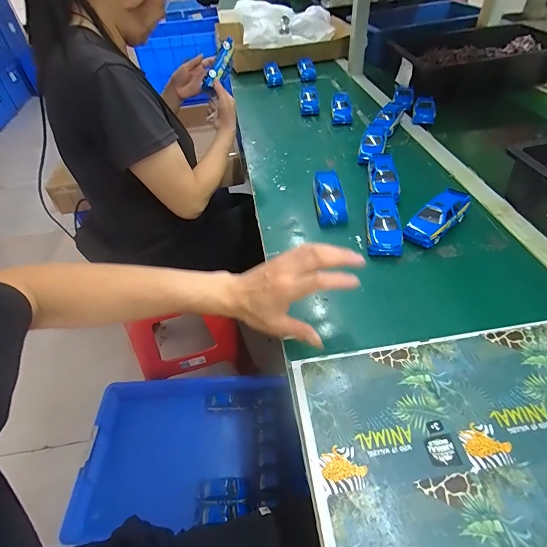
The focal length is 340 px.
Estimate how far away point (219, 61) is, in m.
0.78
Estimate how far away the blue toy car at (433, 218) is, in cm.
56.4
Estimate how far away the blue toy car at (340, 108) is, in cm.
91.6
